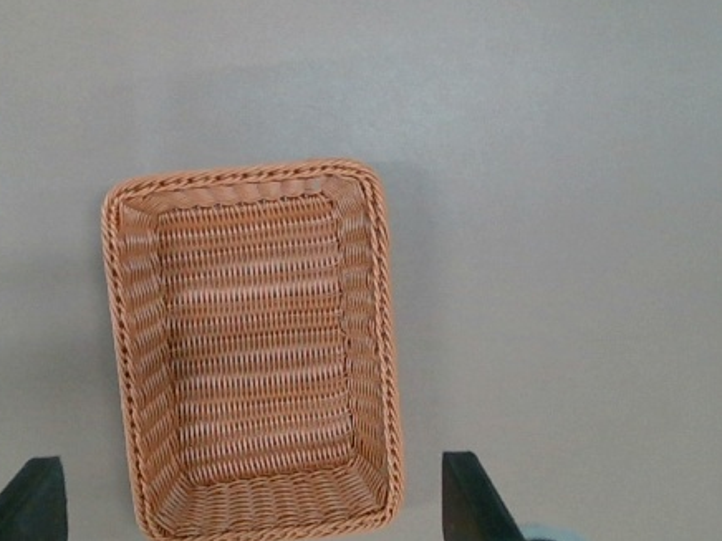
| spatial distance pixel (356,295) to the basket near (380,328) | 4 cm |
| distance camera to the basket near (380,328) | 57 cm |
| Distance (pixel (158,101), pixel (72,338)) | 24 cm |
| distance from camera to pixel (141,225) | 57 cm |
| measured distance pixel (343,229) to pixel (141,225) | 19 cm |
| pixel (343,229) distance from lens | 60 cm |
